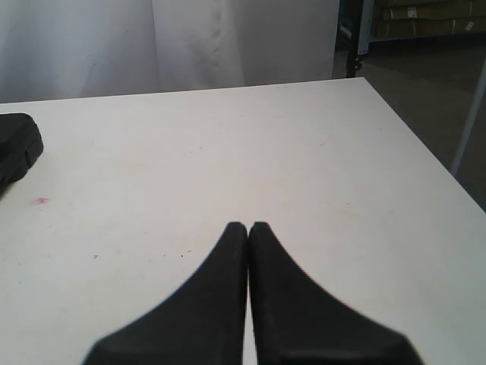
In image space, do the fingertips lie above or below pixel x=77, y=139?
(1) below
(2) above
(1)
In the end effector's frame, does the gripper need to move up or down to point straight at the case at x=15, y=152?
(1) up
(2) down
(2)
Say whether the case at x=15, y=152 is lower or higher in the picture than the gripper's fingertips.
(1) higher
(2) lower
(1)
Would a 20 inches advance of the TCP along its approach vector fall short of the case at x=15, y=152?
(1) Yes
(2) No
(2)
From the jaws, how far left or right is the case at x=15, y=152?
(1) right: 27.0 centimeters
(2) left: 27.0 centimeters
(2)
